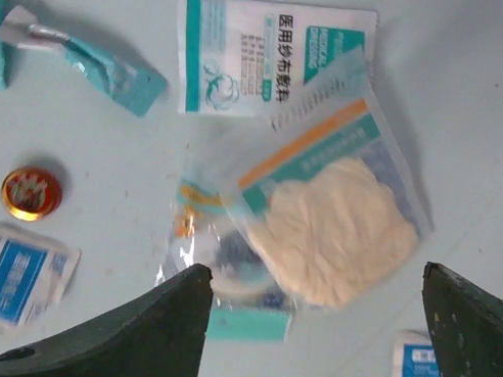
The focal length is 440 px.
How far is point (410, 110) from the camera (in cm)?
24.8
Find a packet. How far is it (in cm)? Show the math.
Pixel: (258, 46)
Endpoints: (271, 108), (278, 3)
Size in pixels = √((278 − 271)² + (108 − 3)²) = 105 px
Actual size ≈ 5.3 cm
Distance from the camera = focal length × actual size / size in pixels = 440 × 5.3 / 105 = 22.2 cm
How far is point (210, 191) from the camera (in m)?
0.216
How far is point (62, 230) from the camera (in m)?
0.228
